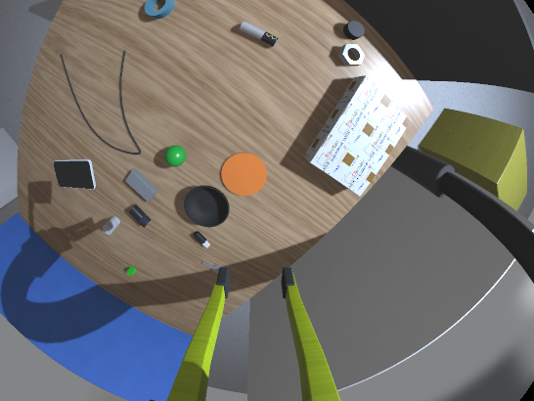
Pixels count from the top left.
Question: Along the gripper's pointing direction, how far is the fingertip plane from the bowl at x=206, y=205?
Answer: ~27.3 cm.

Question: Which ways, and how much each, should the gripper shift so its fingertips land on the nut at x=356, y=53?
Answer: 17.8 cm right, 21.6 cm up, 26.5 cm forward.

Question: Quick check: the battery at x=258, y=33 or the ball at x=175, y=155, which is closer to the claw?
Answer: The ball.

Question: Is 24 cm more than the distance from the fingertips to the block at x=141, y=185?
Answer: Nope.

